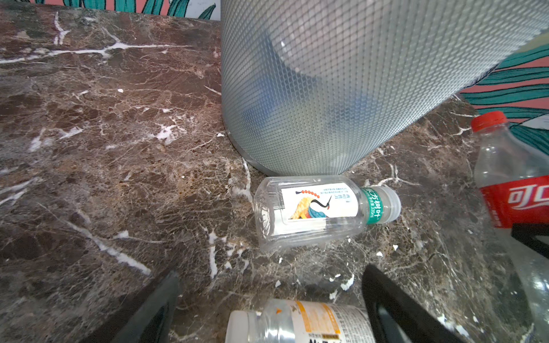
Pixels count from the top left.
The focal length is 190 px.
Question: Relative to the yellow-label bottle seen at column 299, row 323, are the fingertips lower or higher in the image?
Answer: In the image, the fingertips appear higher than the yellow-label bottle seen at column 299, row 323.

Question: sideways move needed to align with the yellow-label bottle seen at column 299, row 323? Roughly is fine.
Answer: Should be 1 in right.

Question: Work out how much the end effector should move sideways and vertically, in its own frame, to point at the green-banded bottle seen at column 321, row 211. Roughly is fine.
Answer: Move the gripper 2 in right and 1 in down.

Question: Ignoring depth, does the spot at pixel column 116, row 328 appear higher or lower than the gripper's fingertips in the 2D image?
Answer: The spot at pixel column 116, row 328 is lower in the 2D image.

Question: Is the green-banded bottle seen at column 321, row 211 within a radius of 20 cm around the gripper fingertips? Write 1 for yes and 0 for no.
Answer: 1

